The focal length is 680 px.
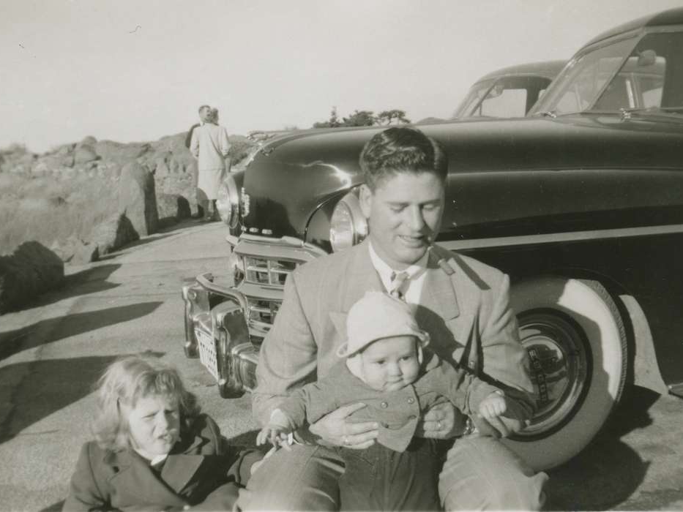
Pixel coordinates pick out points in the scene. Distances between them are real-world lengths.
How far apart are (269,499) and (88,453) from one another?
706mm

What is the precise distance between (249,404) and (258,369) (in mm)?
1592

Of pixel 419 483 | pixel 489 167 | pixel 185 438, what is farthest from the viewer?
pixel 489 167

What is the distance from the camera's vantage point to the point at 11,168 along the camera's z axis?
2517 centimetres

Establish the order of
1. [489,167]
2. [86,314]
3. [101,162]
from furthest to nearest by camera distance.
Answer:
[101,162] > [86,314] > [489,167]

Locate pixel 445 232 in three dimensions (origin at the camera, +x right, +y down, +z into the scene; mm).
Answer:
(423, -97, 2767)

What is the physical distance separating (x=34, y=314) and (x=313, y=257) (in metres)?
3.85

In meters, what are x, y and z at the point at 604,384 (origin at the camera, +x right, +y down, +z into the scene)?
(1.18, 0.58, 3.07)

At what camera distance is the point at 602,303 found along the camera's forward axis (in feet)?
9.80

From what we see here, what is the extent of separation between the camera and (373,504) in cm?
193

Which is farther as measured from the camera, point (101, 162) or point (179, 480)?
point (101, 162)

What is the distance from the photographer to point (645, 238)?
300 cm

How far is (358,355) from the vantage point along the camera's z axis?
6.61ft

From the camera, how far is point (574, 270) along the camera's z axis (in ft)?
9.71

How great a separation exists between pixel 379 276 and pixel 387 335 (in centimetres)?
40

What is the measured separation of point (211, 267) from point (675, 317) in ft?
16.9

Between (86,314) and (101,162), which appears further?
(101,162)

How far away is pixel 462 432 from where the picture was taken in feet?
6.96

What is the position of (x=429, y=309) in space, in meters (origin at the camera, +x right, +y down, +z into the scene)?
(0.28, 0.17, 2.20)

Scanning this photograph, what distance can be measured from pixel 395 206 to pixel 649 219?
57.4 inches

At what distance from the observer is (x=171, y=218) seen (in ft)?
39.0

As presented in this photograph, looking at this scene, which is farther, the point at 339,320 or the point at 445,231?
the point at 445,231

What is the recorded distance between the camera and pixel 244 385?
9.95ft
